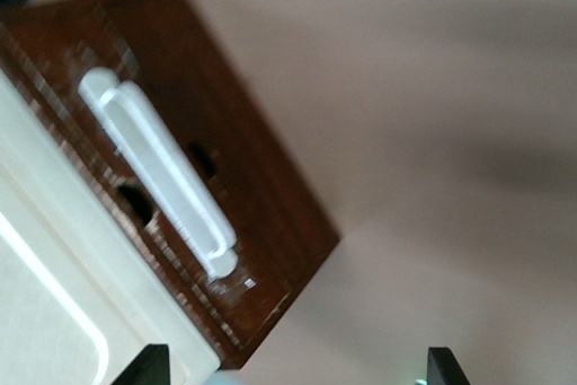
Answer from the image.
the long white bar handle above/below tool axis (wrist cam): 29 millimeters up
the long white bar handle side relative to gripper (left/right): left
